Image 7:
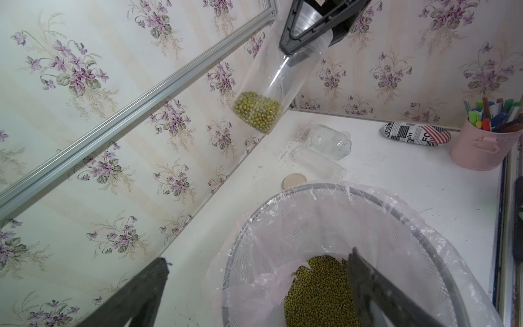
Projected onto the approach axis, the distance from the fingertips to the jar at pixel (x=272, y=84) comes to 163 mm.
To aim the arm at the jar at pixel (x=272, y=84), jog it 16 mm right and 66 mm up.
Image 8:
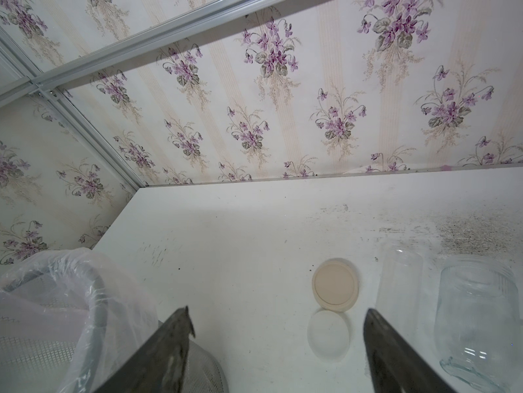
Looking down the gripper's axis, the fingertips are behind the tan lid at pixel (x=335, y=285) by 225 mm.
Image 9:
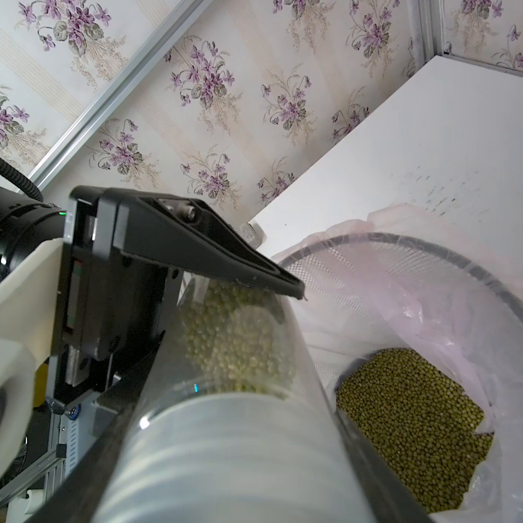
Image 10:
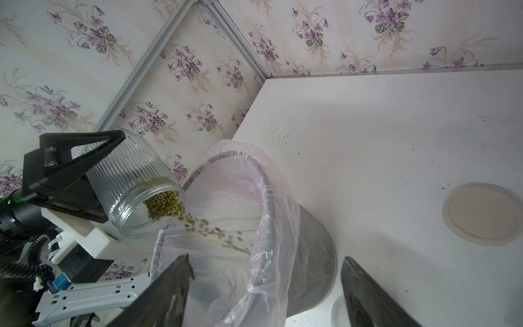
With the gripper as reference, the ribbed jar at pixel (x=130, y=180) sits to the left.
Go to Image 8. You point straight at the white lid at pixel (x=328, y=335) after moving 85 mm right and 259 mm down.
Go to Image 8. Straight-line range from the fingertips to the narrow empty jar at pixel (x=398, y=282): 362 mm.
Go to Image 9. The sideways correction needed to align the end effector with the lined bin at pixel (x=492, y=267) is 160 mm right.
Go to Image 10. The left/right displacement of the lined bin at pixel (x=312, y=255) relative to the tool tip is 78 mm right.
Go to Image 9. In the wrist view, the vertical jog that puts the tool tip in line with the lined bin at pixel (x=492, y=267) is 2 mm up.
